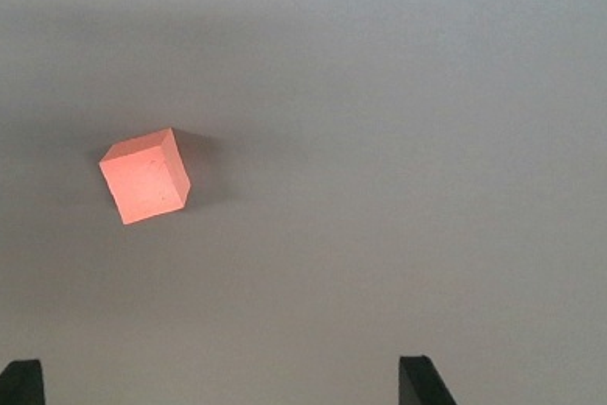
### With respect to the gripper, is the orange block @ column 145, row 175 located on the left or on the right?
left

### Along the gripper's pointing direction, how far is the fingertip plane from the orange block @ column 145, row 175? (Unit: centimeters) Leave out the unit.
36.7

